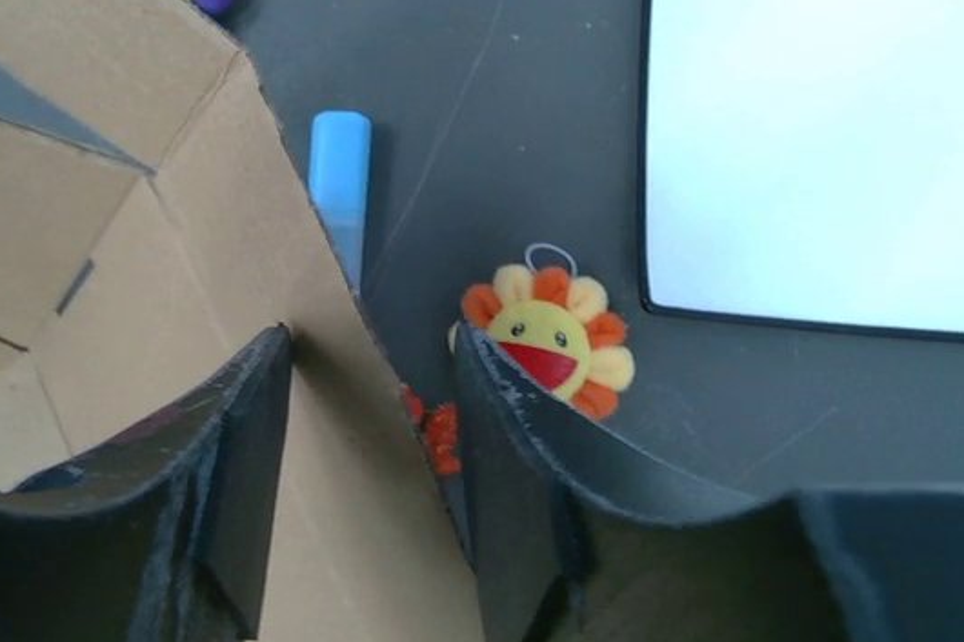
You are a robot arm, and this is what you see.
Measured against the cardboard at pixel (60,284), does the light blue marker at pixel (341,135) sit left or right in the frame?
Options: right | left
right
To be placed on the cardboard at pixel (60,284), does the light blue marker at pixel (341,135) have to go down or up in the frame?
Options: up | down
down
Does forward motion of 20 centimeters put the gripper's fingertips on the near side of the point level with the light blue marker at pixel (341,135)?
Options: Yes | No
No
